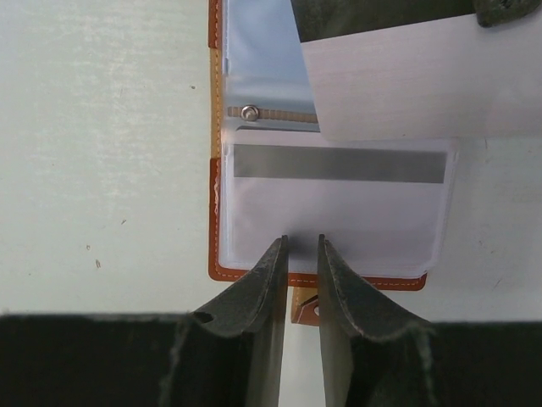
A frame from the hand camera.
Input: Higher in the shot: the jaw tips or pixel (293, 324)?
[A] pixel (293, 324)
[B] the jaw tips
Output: [B]
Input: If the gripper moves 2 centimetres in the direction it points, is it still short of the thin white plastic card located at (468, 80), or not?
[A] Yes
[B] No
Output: [B]
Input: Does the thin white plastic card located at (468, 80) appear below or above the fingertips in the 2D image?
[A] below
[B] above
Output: [B]
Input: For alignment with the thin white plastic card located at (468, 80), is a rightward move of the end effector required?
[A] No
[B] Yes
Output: [B]
